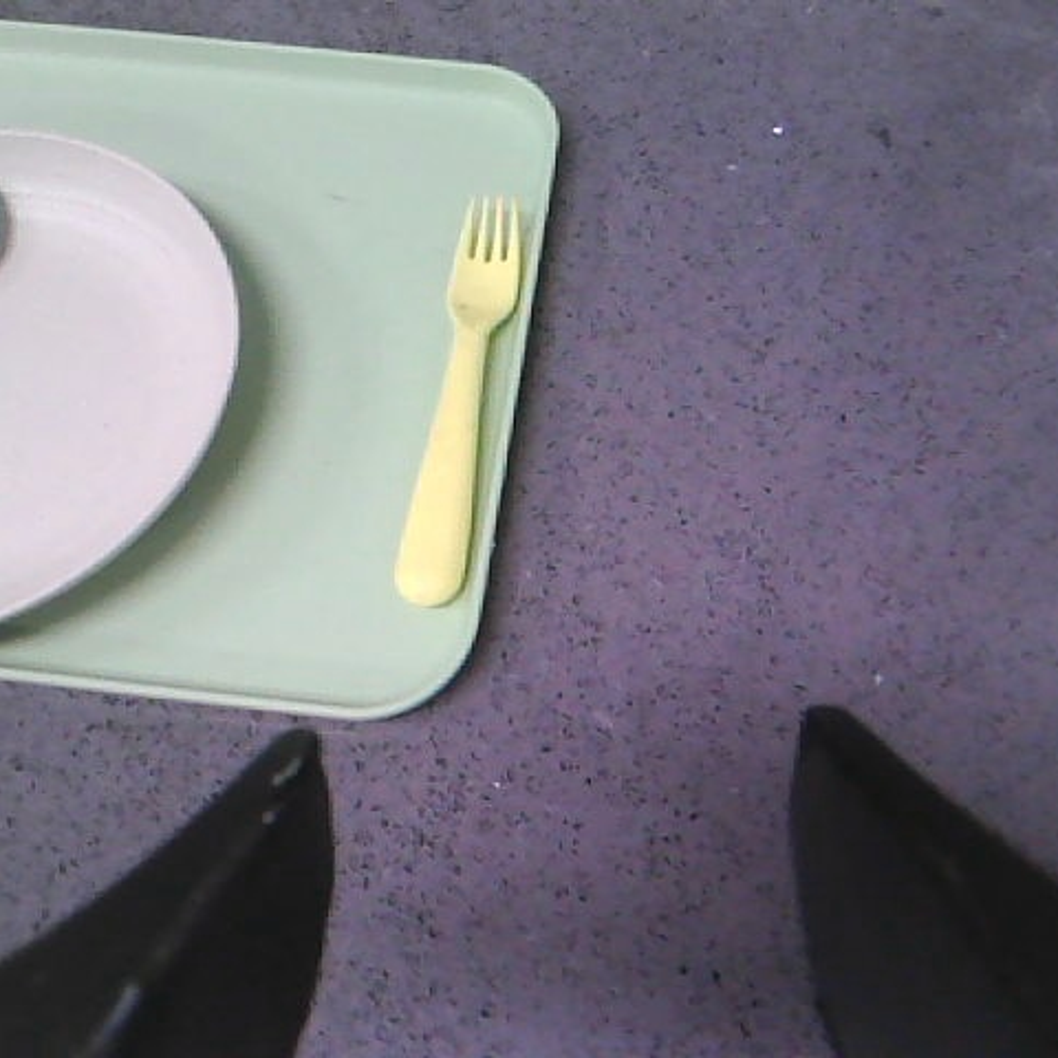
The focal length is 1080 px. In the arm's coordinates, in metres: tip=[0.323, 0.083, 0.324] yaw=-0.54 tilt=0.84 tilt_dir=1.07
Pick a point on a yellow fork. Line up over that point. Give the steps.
Yellow fork: pixel (433, 563)
Going straight down, the gripper lands at: (624, 972)
Gap right in the picture ≈ -0.056 m
Gap up in the picture ≈ 0.119 m
Picture right, in the arm's axes = (cos(yaw), sin(yaw)) = (cos(-0.54), sin(-0.54)) = (0.858, -0.514)
Picture up, in the arm's axes = (-sin(yaw), cos(yaw)) = (0.514, 0.858)
Move = gap right × picture right + gap up × picture up = -0.056 × (0.858, -0.514) + 0.119 × (0.514, 0.858) = (0.013, 0.131) m
Goal = tip + move = (0.323, 0.083) + (0.013, 0.131) = (0.336, 0.214) m
Distance to move = √(0.013² + 0.131²) = 0.132 m
Lined up before the move (within 0.02 m)? 0.132 ≥ 0.02, so no
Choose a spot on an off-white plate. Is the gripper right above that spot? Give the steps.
Off-white plate: pixel (60, 408)
Going straight down, the gripper lands at: (624, 972)
Gap right in the picture ≈ -0.185 m
Gap up in the picture ≈ 0.180 m
Picture right, in the arm's axes = (cos(yaw), sin(yaw)) = (cos(-0.54), sin(-0.54)) = (0.858, -0.514)
Picture up, in the arm's axes = (-sin(yaw), cos(yaw)) = (0.514, 0.858)
Move = gap right × picture right + gap up × picture up = -0.185 × (0.858, -0.514) + 0.180 × (0.514, 0.858) = (-0.066, 0.250) m
Goal = tip + move = (0.323, 0.083) + (-0.066, 0.250) = (0.257, 0.333) m
Distance to move = √((-0.066)² + 0.250²) = 0.259 m
Lined up (within 0.02 m)? 0.259 ≥ 0.02, so no
